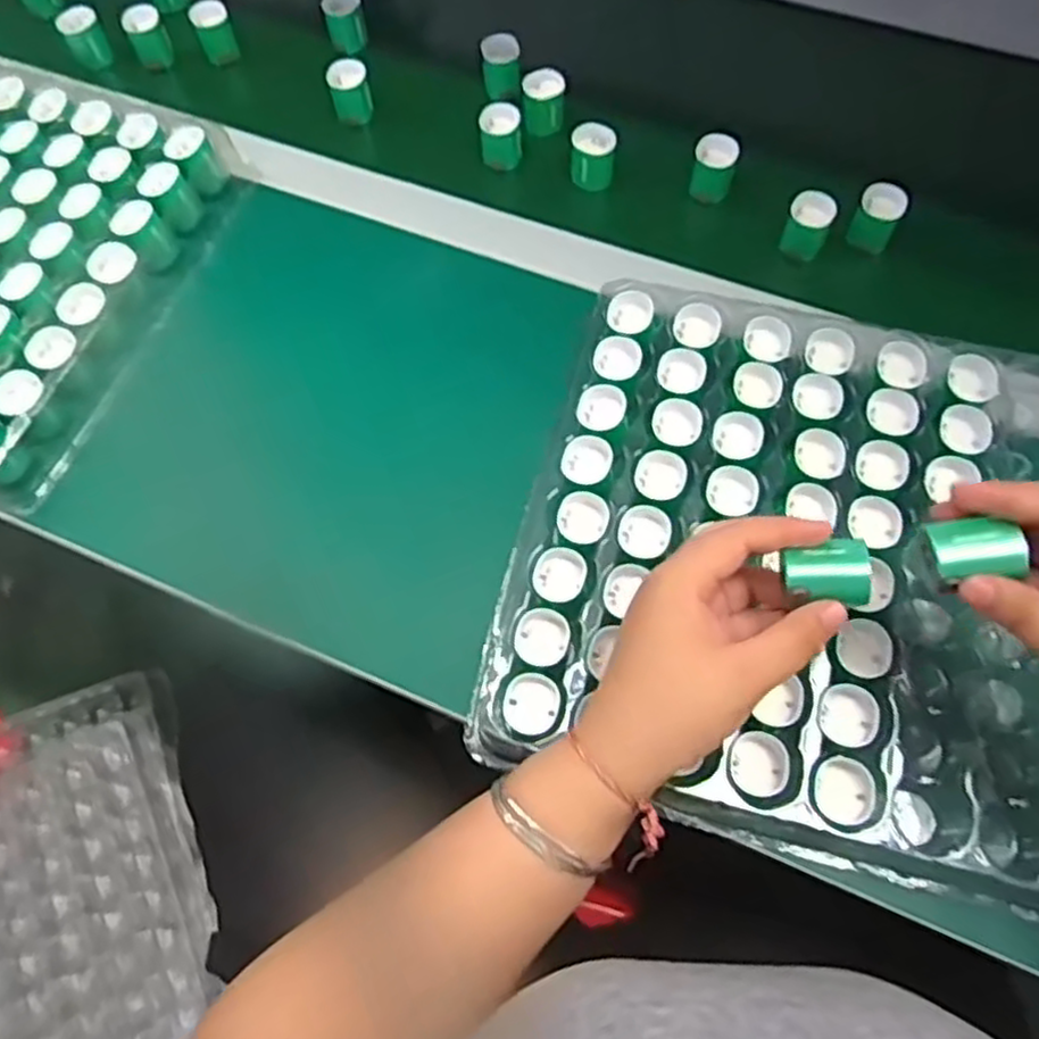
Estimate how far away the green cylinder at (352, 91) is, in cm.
65.4
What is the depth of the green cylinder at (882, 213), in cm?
57.9
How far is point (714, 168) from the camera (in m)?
0.590
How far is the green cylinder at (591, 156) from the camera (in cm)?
61.7
